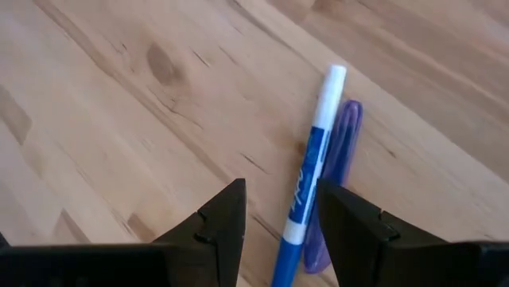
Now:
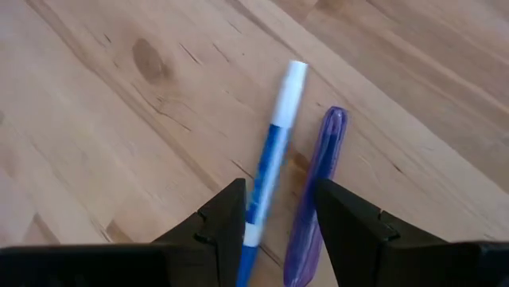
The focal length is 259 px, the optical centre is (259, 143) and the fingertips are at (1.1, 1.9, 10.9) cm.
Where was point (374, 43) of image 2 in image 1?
[367, 40]
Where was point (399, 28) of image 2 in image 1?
[389, 24]
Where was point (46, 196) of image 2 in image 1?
[71, 194]
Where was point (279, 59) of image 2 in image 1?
[281, 58]
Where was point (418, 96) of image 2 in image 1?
[413, 88]
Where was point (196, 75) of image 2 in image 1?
[205, 76]
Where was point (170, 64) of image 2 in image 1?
[181, 66]
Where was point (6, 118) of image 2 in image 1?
[33, 123]
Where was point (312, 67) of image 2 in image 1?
[311, 64]
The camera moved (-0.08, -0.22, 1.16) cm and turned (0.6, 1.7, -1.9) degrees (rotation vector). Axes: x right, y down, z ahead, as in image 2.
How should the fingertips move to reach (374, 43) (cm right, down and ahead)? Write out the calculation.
In image 1: (367, 40)
Lens distortion: small
Corrected for the turn = (367, 40) rotated by (-0.6, -1.7, 1.9) degrees = (361, 48)
Shift in x = 361 - 374 = -13 px
Pixels from centre = 361 - 259 = 102 px
Depth = (focal length * move right - pixels from centre * move ahead) / shift = (259 * (-0.08) - 102 * 1.16) / (-13) = (-20.72 - 118.32) / (-13) = -139.04 / (-13) = 10.7 cm
Right of the camera = (x - centre x) * depth / focal length = (374 - 259) * 10.7 / 259 = 4.8 cm
Down from the camera = (y - centre y) * depth / focal length = (43 - 143) * 10.7 / 259 = -4.1 cm
Offset = (right, down, depth) - fingertips = (4.8, -4.1, 10.7) - (1.1, 1.9, 10.9) = (3.7, -6.0, -0.2) cm
Between the fingers? no
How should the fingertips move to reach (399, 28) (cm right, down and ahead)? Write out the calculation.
In image 1: (389, 24)
Lens distortion: small
Corrected for the turn = (389, 24) rotated by (-0.6, -1.7, 1.9) degrees = (383, 33)
Shift in x = 383 - 399 = -16 px
Pixels from centre = 383 - 259 = 124 px
Depth = (focal length * move right - pixels from centre * move ahead) / shift = (259 * (-0.08) - 124 * 1.16) / (-16) = (-20.72 - 143.84) / (-16) = -164.56 / (-16) = 10.3 cm
Right of the camera = (x - centre x) * depth / focal length = (399 - 259) * 10.3 / 259 = 5.6 cm
Down from the camera = (y - centre y) * depth / focal length = (28 - 143) * 10.3 / 259 = -4.6 cm
Offset = (right, down, depth) - fingertips = (5.6, -4.6, 10.3) - (1.1, 1.9, 10.9) = (4.5, -6.5, -0.6) cm
Between the fingers? no
